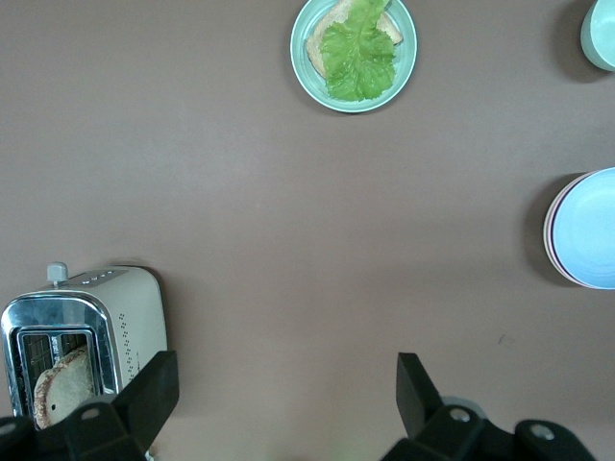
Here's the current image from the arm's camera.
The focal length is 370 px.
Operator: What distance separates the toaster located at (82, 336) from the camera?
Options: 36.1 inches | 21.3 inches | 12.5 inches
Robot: 21.3 inches
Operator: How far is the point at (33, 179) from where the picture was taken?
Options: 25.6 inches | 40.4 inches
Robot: 25.6 inches
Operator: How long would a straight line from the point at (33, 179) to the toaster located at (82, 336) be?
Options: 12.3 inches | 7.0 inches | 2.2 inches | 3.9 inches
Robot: 12.3 inches
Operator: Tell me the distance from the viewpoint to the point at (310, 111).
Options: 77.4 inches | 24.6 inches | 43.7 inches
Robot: 24.6 inches
